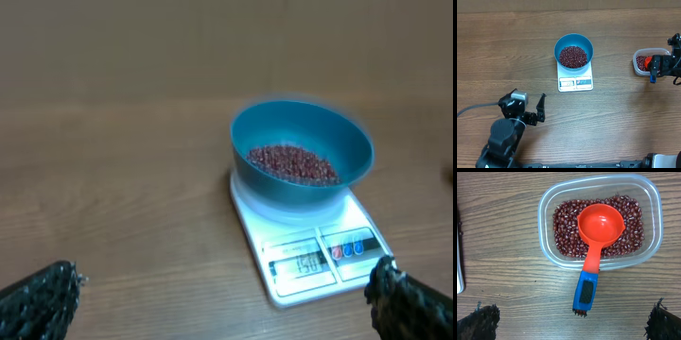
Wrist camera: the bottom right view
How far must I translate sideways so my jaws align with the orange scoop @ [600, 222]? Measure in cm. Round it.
right: 4
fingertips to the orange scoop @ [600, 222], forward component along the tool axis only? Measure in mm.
161
